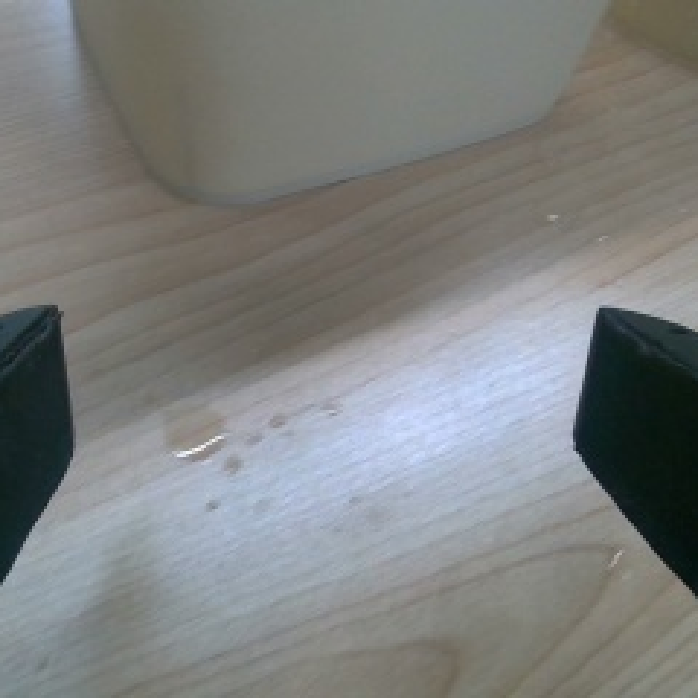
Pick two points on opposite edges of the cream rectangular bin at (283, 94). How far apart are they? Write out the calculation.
True size ≈ 13.7 cm
Opposite edges: (114, 101), (554, 101)
Apparent size = 554 - 114 = 440 px
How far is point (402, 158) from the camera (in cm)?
19.2
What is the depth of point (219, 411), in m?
0.148
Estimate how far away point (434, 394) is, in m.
0.152
